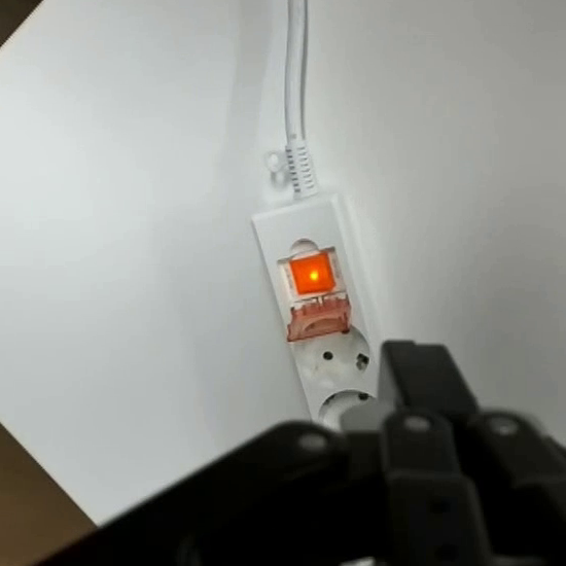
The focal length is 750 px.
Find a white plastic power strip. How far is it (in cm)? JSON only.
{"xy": [330, 328], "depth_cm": 40.6}
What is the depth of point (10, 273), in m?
0.478
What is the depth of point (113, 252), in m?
0.461
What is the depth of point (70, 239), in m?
0.464
